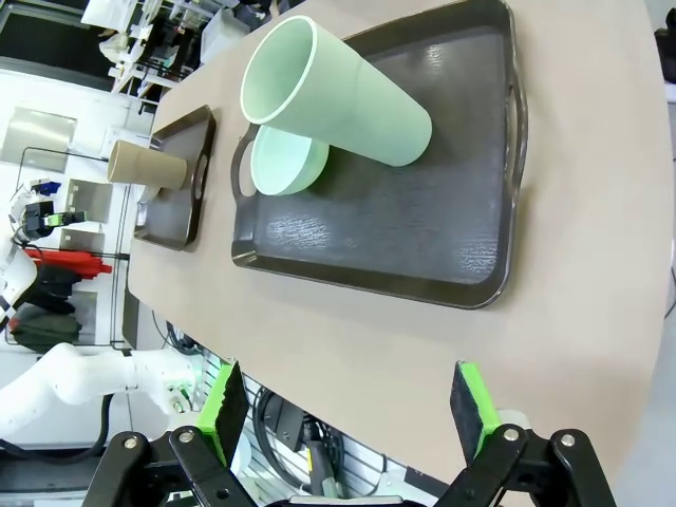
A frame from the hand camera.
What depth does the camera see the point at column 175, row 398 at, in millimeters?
Around 904 mm.

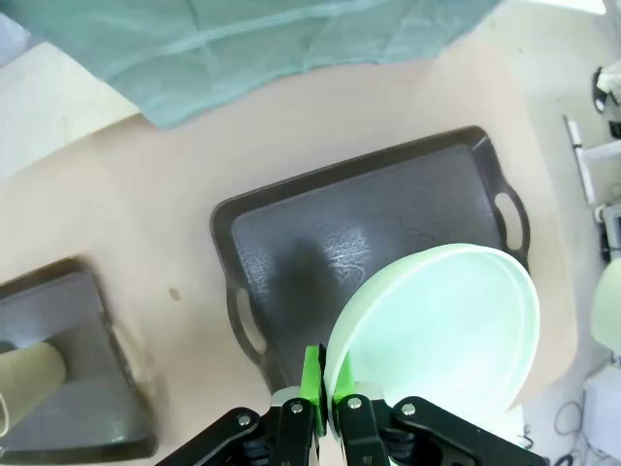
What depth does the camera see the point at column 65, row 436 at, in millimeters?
Around 359 mm.

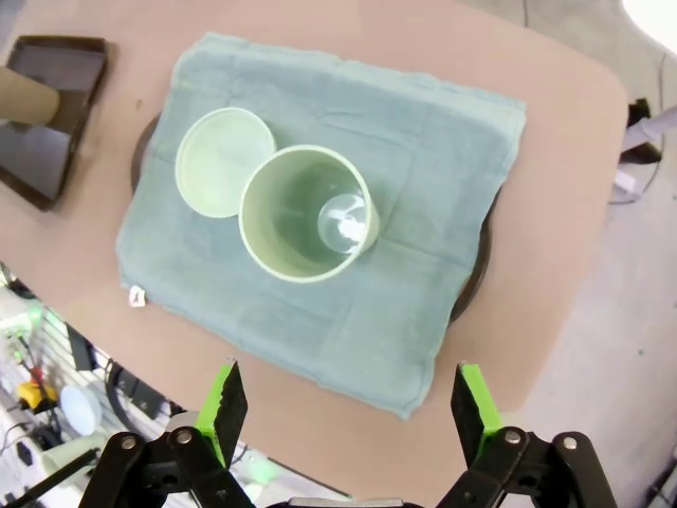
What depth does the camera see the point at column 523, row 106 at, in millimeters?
Around 351 mm.

